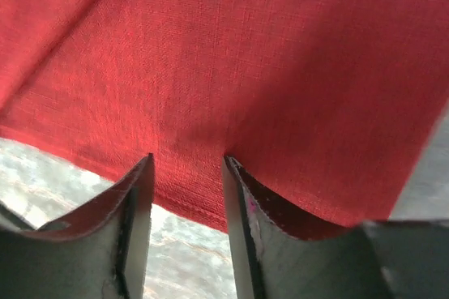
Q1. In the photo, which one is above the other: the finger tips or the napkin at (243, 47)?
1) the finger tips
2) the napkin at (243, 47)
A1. 2

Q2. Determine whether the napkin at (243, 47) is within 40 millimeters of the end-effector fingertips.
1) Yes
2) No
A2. 2

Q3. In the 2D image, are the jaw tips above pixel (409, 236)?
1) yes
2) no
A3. 1

